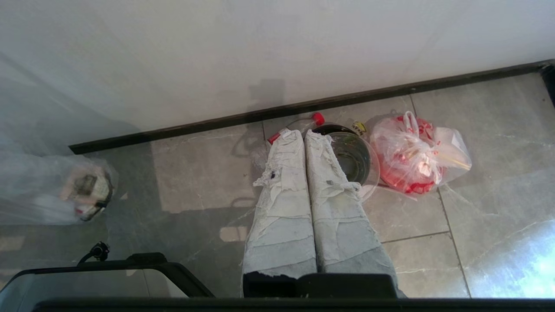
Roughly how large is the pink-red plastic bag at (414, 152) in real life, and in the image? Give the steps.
Actual span ≈ 18.8 cm
Edge pixels: (379, 163), (461, 138)
Span in the image = sqrt((461 - 379)^2 + (163 - 138)^2) = 86 px
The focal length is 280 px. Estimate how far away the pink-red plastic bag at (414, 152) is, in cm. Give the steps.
Depth = focal length * actual span / span in the image = 280 * 18.8 / 86 = 61.2 cm
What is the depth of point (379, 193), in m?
0.69
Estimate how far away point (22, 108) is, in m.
0.53
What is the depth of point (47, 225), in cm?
72.6
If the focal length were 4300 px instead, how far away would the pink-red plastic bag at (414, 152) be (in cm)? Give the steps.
Depth = focal length * actual span / span in the image = 4300 * 18.8 / 86 = 940.0 cm
